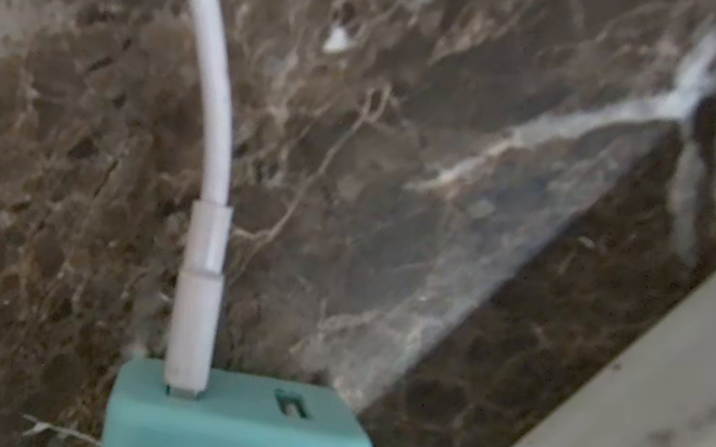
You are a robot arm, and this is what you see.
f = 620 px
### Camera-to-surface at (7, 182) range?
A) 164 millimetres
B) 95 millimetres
B)

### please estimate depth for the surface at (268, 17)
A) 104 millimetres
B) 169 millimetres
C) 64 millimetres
A)

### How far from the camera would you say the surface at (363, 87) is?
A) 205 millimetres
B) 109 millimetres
B)

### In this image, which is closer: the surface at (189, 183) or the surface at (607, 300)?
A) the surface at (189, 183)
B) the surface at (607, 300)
A)

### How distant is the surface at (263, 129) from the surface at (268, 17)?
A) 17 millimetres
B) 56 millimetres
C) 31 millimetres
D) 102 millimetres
A)

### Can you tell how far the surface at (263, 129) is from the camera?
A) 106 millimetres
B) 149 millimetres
A)

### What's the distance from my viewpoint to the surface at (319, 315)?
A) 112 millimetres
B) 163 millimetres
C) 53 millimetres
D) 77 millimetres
A)

